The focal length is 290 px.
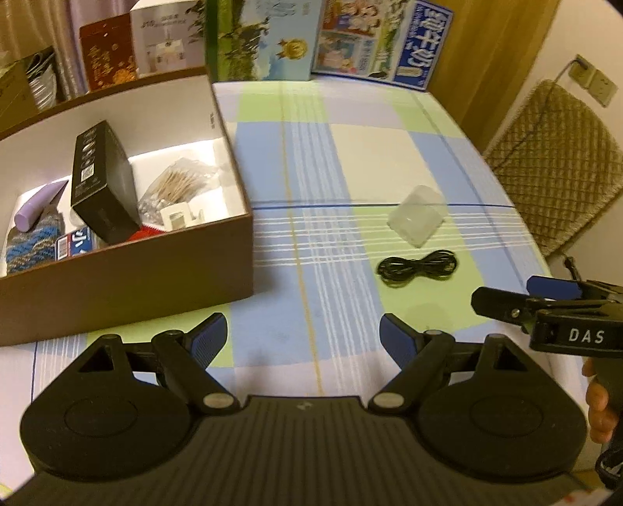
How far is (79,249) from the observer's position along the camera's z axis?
223 millimetres

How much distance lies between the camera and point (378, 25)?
43.6 cm

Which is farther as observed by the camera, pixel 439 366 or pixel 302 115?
pixel 302 115

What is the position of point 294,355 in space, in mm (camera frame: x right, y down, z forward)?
(-9, 92, 236)

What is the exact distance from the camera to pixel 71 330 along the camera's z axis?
7.67 inches

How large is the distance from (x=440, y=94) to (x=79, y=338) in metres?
0.94

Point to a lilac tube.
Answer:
(39, 204)

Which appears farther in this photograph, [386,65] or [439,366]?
[386,65]

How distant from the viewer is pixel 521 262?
1.088ft

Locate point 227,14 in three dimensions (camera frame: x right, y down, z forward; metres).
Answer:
(-0.128, -0.390, 0.357)

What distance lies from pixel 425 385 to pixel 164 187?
1.022 ft

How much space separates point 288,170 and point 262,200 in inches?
2.45

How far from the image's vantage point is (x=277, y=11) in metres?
0.37

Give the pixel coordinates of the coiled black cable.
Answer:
(417, 267)

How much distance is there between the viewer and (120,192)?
0.785 feet

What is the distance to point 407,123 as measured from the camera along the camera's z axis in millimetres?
473

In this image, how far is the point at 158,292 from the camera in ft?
0.65

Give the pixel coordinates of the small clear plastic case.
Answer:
(416,220)

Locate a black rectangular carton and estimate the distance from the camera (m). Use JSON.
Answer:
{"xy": [103, 183], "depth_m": 0.207}

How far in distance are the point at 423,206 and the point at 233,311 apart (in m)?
0.27

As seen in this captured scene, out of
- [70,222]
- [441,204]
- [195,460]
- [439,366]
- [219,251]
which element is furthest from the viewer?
[441,204]
